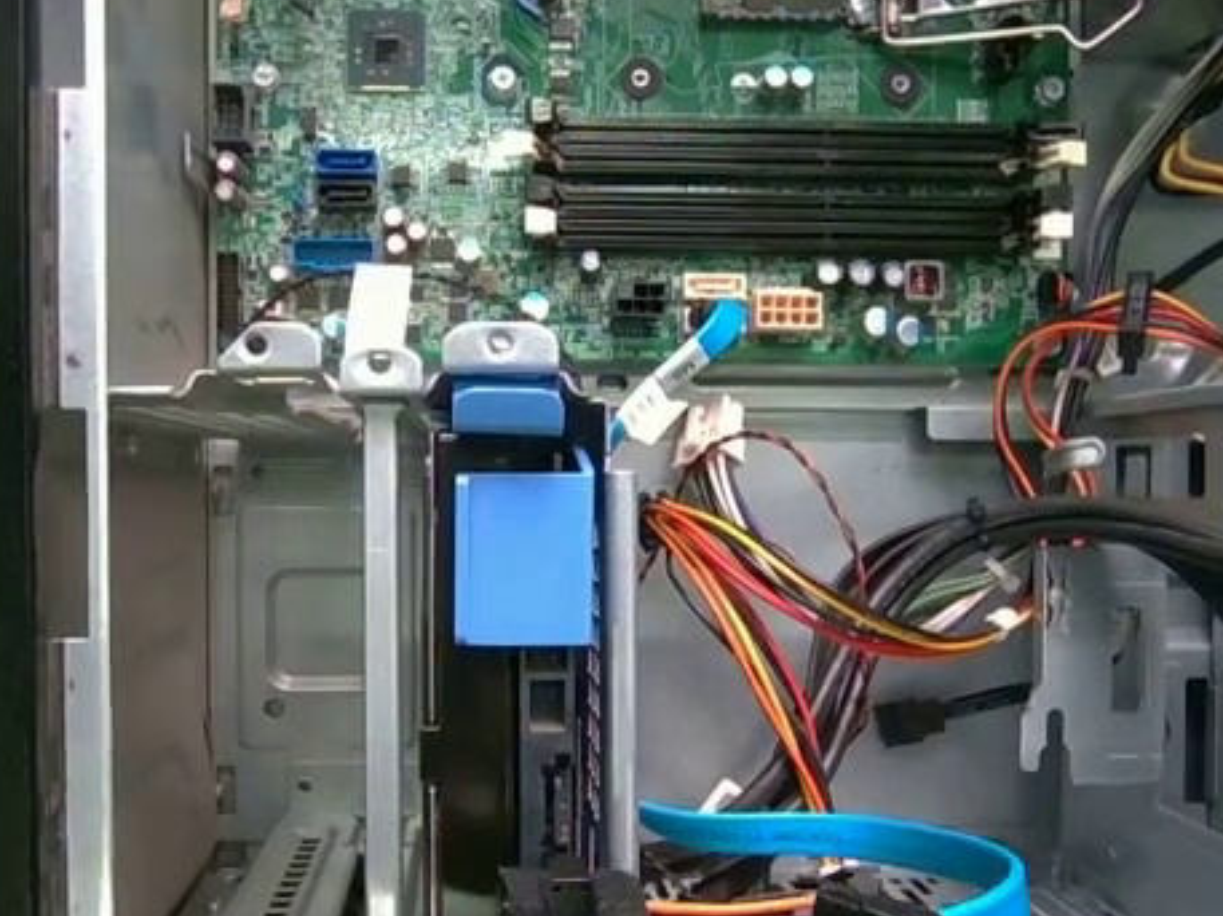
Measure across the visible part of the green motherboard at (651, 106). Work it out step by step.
Real size ≈ 24.4 cm
Edges: (214, 103), (1065, 109)
Size in pixels = √((1065 - 214)² + (109 - 103)²) = 851 px
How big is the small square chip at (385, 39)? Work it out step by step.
Real size ≈ 2.3 cm
Edges: (385, 9), (385, 89)
Size in pixels = 89 - 9 = 80 px
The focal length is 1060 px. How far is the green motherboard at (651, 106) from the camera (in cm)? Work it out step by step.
Distance = focal length · real size / size in pixels = 1060 · 24.4 / 851 = 30.4 cm
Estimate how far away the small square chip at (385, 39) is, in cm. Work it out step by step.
Distance = focal length · real size / size in pixels = 1060 · 2.3 / 80 = 30.5 cm
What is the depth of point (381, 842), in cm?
16.4
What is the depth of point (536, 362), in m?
0.158
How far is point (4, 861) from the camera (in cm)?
14.3
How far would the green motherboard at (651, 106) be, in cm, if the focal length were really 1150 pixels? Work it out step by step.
Distance = focal length · real size / size in pixels = 1150 · 24.4 / 851 = 33.0 cm
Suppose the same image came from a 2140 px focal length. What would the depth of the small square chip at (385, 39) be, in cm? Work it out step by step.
Distance = focal length · real size / size in pixels = 2140 · 2.3 / 80 = 61.5 cm
